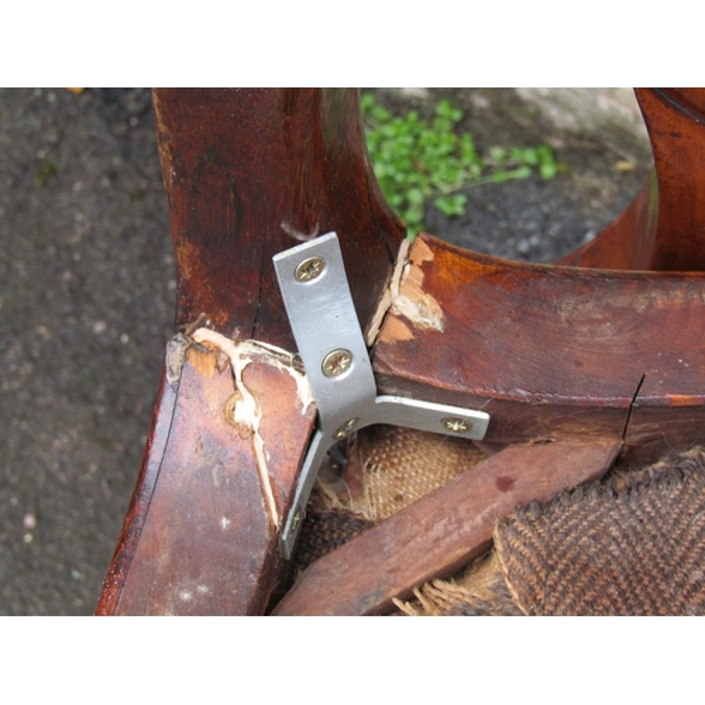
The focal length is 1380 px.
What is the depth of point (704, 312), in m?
0.377
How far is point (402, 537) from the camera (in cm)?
37.8
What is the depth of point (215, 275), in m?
0.360
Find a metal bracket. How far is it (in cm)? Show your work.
Pixel: (344, 368)
Edge pixels: (302, 244), (361, 427)
Apparent size = √((361 - 302)² + (427 - 244)²) = 192 px
True size ≈ 5.0 cm
Depth = focal length × true size / apparent size = 1380 × 5.0 / 192 = 35.9 cm
